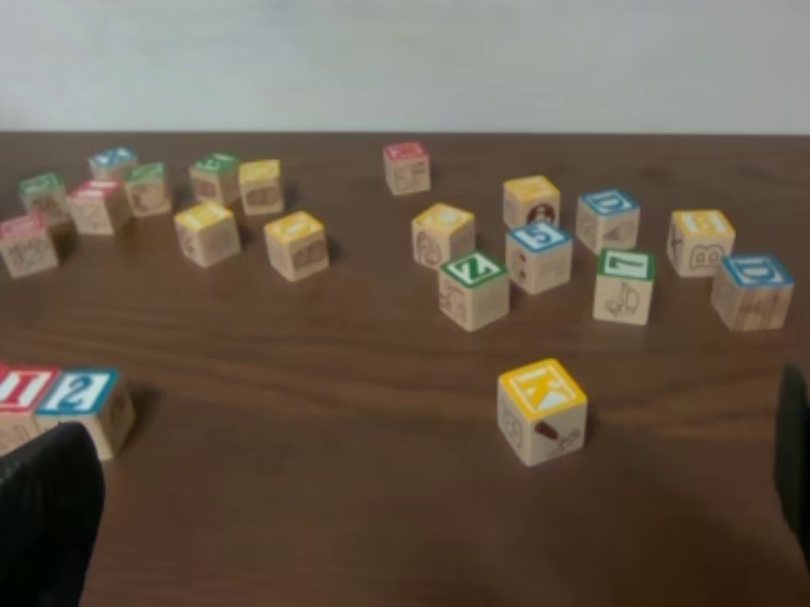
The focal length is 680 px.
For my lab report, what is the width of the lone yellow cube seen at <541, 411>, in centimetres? 4.3 centimetres
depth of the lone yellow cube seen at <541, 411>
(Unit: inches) 11.4 inches
